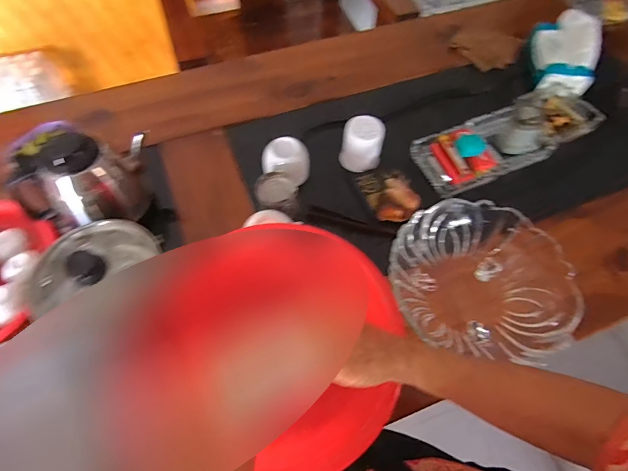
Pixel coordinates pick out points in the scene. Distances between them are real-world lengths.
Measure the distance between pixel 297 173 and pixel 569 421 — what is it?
470 millimetres

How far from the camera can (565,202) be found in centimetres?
105.0

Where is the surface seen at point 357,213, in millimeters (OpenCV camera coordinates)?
(76, -39, 639)

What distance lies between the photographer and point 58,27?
4.567ft

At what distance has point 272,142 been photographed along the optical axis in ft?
2.026

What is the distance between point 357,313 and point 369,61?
644mm

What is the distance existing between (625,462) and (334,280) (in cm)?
31.1

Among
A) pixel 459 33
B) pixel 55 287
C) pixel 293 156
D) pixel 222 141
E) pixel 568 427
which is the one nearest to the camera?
pixel 568 427

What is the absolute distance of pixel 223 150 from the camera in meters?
0.674

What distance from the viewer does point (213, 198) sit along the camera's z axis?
2.122 feet

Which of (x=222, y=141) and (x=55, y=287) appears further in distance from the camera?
(x=222, y=141)

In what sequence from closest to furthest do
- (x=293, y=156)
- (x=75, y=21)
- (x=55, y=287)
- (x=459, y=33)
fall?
1. (x=55, y=287)
2. (x=293, y=156)
3. (x=459, y=33)
4. (x=75, y=21)

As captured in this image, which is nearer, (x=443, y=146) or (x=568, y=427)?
(x=568, y=427)

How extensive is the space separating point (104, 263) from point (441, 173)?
543mm

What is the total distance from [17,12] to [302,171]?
1.467 m

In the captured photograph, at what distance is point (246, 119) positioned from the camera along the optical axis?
707mm

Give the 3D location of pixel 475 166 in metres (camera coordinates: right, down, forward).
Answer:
(0.289, -0.123, 0.653)

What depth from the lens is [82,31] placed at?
1.422 metres

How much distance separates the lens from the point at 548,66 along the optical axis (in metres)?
0.766

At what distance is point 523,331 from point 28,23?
1.854 meters

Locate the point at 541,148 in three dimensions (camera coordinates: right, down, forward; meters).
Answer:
(0.424, -0.163, 0.682)

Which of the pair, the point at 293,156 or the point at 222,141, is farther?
the point at 222,141

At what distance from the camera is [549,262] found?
48.6 centimetres
